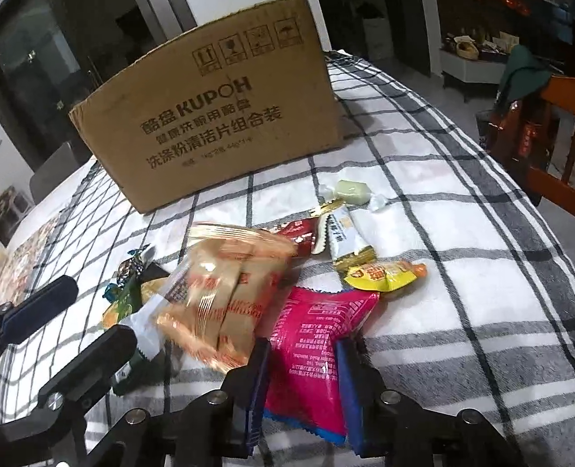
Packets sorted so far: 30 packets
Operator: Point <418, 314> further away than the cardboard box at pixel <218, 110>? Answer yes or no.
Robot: No
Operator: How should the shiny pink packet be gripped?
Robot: Gently by its sides, without crushing it.
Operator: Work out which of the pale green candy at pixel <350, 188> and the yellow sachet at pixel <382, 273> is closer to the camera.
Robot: The yellow sachet
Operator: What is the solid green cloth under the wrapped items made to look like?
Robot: It isn't solid green; it's white with dark stripes.
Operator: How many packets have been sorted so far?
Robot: 30 packets
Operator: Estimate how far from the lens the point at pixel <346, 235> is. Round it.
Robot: 17 centimetres
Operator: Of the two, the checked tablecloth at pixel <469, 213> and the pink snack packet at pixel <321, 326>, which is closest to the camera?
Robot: The pink snack packet
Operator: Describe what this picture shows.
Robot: A black gripper reaches toward a pile of colorful wrapped items on a striped cloth, with a cardboard box behind them.
